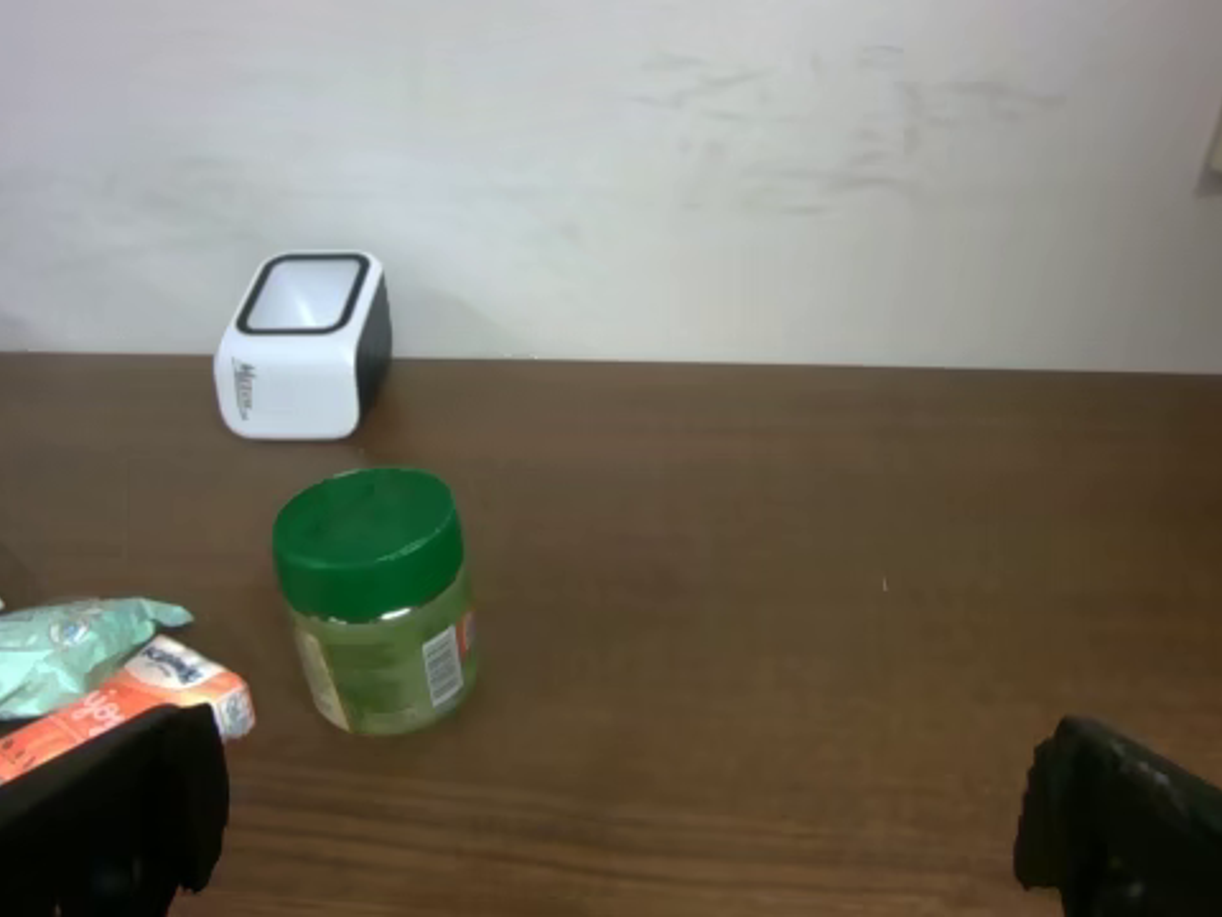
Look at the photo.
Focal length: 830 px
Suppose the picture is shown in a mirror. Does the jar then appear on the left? no
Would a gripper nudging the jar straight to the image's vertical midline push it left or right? right
